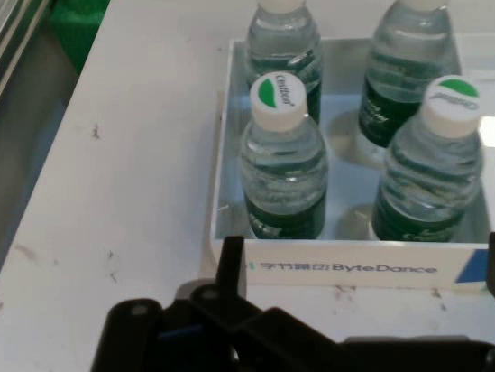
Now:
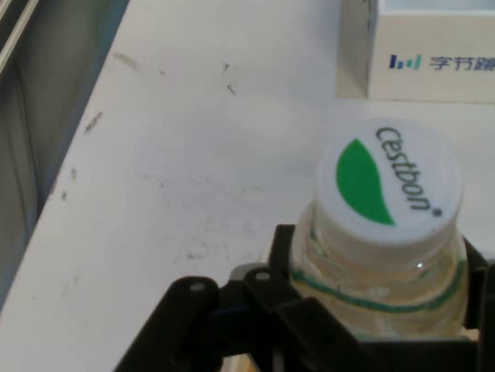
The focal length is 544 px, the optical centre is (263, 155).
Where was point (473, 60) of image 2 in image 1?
[292, 264]
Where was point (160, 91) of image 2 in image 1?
[53, 281]
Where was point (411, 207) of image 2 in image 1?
out of view
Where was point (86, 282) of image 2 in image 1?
out of view
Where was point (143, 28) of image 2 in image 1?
[42, 220]
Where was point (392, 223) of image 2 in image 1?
out of view
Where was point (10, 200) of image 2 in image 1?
out of view
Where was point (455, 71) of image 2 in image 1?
[282, 270]
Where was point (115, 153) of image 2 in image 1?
[12, 342]
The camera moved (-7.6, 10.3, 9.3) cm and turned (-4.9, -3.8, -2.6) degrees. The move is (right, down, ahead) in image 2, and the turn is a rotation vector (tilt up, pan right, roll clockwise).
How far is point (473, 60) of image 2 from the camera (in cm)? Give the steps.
Same point in image 1: (292, 264)
Lens distortion: small
Without the rotation = (292, 264) rotated by (4.9, 3.8, 2.6) degrees = (324, 219)
Parallax in y = 219 − 60 = 159 px
Pixels from centre = 219 − 155 = 64 px
Depth = (focal length × move down − pixels from centre × move ahead) / parallax = (544 × 10.3 − 64 × 9.3) / 159 = (5603.2 − 595.2) / 159 = 5008 / 159 = 31.5 cm
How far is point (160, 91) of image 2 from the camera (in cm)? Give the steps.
Same point in image 1: (53, 281)
Lens distortion: small
Without the rotation = (53, 281) rotated by (4.9, 3.8, 2.6) degrees = (92, 222)
Parallax in y = 222 − 91 = 131 px
Pixels from centre = 222 − 155 = 67 px
Depth = (focal length × move down − pixels from centre × move ahead) / parallax = (544 × 10.3 − 67 × 9.3) / 131 = (5603.2 − 623.1) / 131 = 4980.1 / 131 = 38.0 cm
